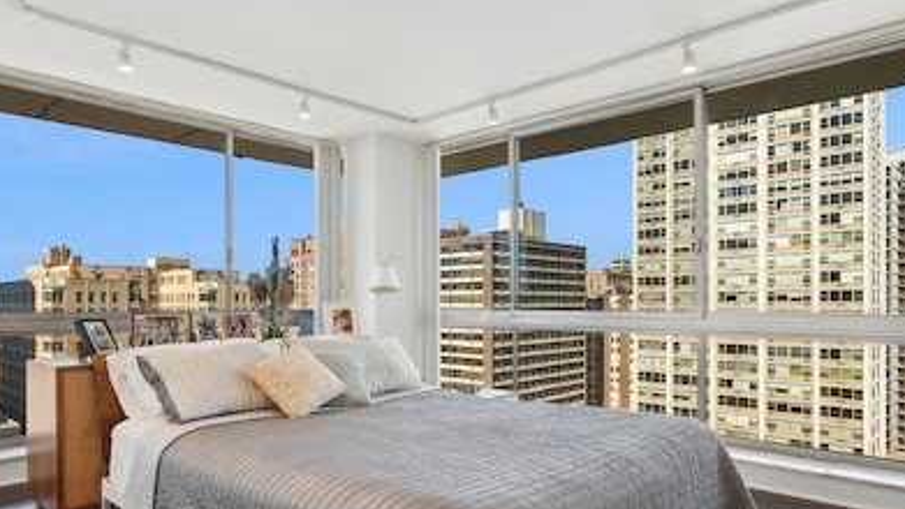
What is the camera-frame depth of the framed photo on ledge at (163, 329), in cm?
364.5
